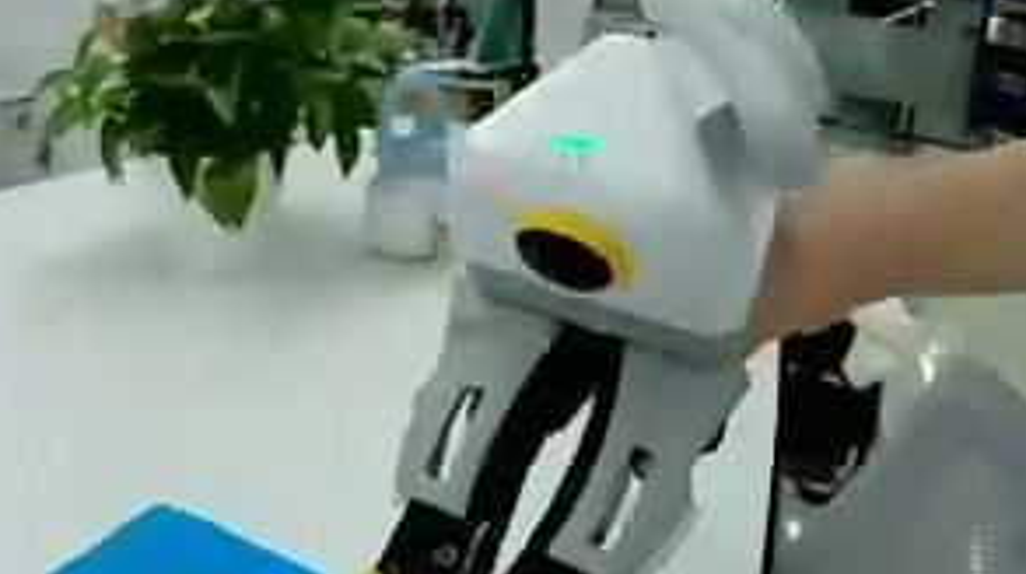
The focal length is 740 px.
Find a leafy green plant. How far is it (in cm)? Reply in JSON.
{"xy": [246, 64], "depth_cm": 66.4}
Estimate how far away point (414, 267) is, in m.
0.801
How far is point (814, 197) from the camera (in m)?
0.207
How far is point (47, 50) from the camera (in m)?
2.761
